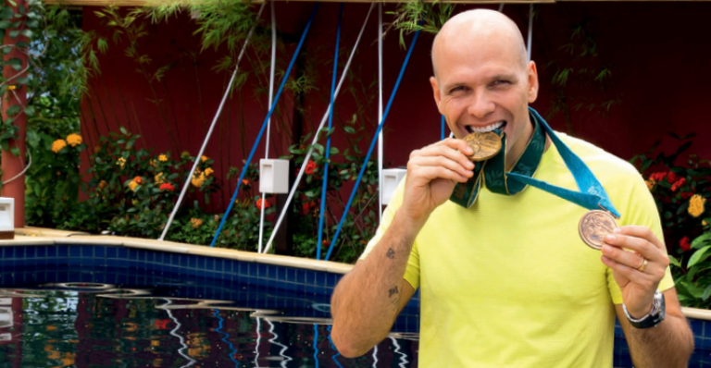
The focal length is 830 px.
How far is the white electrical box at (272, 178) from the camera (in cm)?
644.1
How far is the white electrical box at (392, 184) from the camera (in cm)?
587.9
